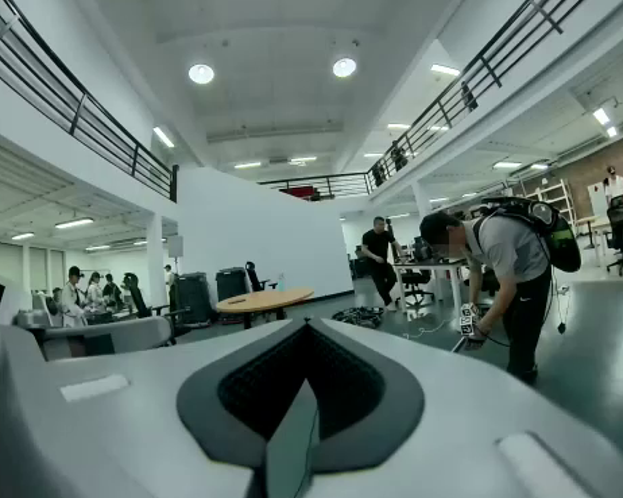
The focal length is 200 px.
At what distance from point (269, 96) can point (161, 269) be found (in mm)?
4986

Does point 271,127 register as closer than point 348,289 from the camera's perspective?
No

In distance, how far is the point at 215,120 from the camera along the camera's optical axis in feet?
16.620

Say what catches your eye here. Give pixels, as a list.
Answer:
- backpack [562,247]

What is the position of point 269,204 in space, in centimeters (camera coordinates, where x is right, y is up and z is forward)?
(-94.2, 97.1, 435.4)

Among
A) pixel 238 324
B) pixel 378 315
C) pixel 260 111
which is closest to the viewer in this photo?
pixel 378 315

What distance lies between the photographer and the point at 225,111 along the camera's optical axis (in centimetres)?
477.5

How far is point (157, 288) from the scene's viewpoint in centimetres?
328.8

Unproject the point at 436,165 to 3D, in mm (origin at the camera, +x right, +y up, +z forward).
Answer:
(2371, 1521, 3277)

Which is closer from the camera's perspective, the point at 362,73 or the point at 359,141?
the point at 362,73

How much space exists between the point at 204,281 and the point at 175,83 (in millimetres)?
4698

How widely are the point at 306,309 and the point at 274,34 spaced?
18.652 feet

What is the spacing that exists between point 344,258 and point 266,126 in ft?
15.953

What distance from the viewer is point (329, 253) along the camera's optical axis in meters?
4.550

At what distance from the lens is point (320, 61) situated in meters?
3.612

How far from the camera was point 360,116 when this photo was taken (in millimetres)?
5273

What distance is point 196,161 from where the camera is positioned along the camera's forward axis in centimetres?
576.1

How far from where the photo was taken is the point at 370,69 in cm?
389.7
